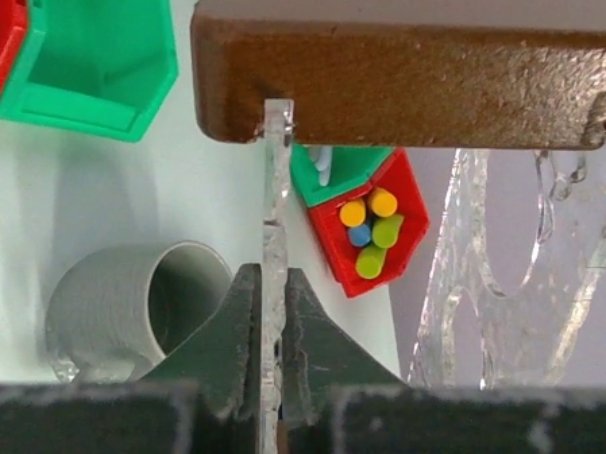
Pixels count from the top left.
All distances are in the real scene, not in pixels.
distance between pixel <497, 171> and pixel <328, 373> = 81.5 centimetres
range to pixel <328, 373> = 8.2 centimetres
pixel <482, 3> depth from viewpoint = 10.3 centimetres
farther item, pixel <474, 263> vs pixel <247, 105> = pixel <474, 263>
sensor-to-pixel <146, 154> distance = 50.0 centimetres
distance camera to pixel <497, 171> = 84.2 centimetres
pixel <257, 297> z-depth = 11.9 centimetres
